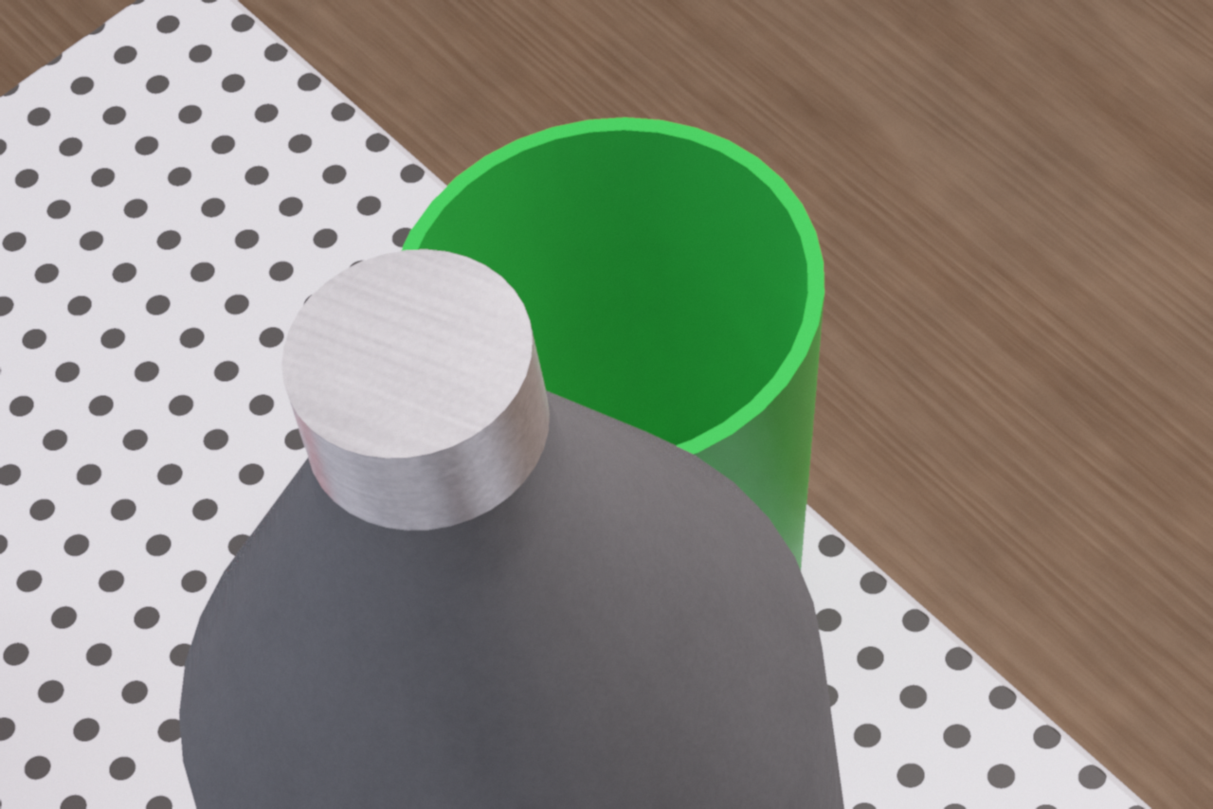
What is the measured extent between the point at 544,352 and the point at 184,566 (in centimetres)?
9.9

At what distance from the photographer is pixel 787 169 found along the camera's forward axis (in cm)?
198.4

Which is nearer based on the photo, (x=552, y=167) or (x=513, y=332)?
(x=513, y=332)

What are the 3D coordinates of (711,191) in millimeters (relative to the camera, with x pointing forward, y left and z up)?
(734, -20, 41)

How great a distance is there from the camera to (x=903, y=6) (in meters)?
2.04

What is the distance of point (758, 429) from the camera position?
69.5cm

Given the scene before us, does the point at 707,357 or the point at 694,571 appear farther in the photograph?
the point at 707,357

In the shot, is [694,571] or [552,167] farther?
[552,167]

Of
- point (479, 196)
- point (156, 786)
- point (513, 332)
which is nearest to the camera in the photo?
point (513, 332)

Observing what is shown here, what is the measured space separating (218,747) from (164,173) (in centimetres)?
38.6

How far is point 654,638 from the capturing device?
48.0cm

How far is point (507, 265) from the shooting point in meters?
0.75

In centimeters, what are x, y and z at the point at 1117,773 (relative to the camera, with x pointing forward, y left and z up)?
(176.5, -23.7, -17.1)

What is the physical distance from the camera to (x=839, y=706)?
773 mm

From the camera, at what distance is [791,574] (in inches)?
20.29

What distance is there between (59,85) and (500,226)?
18.9 centimetres

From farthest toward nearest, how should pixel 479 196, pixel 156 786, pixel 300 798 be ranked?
pixel 156 786, pixel 479 196, pixel 300 798

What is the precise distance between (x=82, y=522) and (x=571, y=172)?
152 millimetres

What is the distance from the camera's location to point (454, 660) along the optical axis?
18.44 inches

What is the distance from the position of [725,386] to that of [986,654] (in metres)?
1.05

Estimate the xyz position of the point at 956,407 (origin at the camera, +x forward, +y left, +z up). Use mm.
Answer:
(1889, -174, -2)

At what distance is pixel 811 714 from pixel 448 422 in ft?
0.28

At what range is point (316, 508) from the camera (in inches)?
18.54
